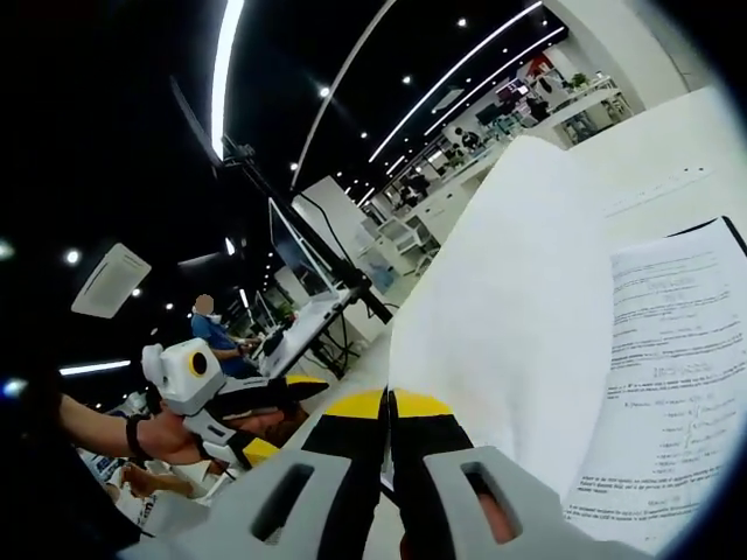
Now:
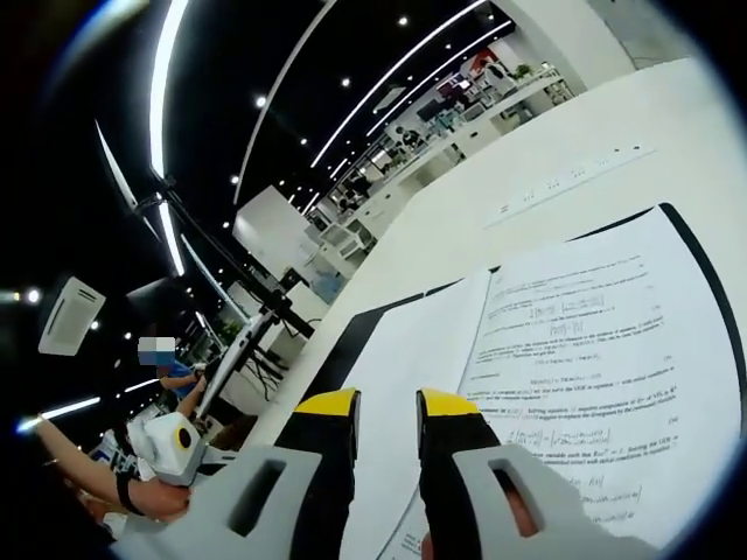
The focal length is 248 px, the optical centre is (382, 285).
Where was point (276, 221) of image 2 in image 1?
[331, 210]
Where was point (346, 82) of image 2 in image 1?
[407, 79]
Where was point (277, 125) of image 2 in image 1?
[338, 116]
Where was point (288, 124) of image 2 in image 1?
[350, 116]
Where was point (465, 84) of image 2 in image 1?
[523, 90]
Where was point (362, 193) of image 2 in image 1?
[420, 190]
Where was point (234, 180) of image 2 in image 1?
[292, 166]
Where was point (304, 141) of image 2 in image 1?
[364, 135]
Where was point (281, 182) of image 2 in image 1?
[339, 173]
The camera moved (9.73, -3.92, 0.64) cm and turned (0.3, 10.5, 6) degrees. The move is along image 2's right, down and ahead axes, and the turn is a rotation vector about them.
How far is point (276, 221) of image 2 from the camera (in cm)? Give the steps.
Match in image 1: (331, 210)
Lens distortion: too large to triangulate
Depth ≈ 431.9 cm
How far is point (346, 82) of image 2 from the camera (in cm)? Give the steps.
Match in image 1: (407, 79)
Lens distortion: too large to triangulate
Depth ≈ 326.3 cm
